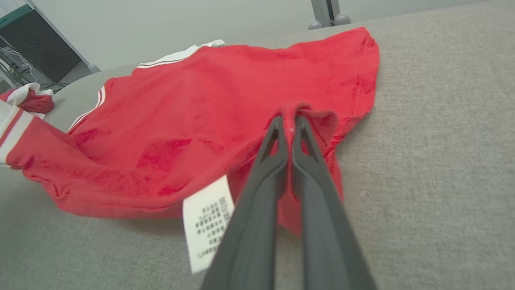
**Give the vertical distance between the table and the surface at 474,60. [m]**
approximately 0.000 metres

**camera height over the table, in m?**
approximately 0.159 metres

